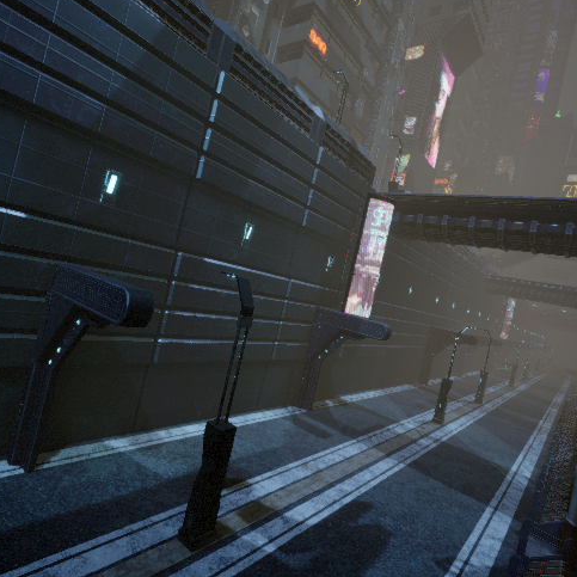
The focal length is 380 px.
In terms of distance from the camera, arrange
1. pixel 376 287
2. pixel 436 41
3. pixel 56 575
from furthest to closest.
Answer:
pixel 436 41 → pixel 376 287 → pixel 56 575

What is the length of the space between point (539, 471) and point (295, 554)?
14.9 metres

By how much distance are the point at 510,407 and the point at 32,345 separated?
112 ft

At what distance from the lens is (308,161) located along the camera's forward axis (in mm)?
16450

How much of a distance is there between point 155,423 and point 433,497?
9.40 metres

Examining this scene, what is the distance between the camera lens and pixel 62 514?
7.96m

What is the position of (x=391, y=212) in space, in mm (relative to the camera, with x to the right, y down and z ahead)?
(6084, -4616, 22938)

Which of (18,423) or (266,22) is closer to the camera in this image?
(18,423)

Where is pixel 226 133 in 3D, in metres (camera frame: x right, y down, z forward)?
(-2.10, -5.22, 12.50)

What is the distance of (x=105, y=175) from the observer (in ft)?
32.2

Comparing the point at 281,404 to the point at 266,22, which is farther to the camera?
the point at 266,22

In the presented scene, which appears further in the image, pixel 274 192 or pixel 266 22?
pixel 266 22

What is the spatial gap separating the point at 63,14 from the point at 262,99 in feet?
23.4

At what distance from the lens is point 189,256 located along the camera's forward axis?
12.2 metres

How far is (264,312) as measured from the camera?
51.5 feet

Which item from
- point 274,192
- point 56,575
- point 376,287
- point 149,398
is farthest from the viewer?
point 376,287

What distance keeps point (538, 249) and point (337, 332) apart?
35.4ft

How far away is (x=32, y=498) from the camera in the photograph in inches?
322

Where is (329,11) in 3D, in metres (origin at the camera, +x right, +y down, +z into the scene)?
(3.22, -22.32, 29.93)

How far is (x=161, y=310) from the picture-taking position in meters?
12.1

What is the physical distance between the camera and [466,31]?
51.5m

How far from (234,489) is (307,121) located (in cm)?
1435

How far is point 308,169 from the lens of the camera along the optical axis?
16.2 m
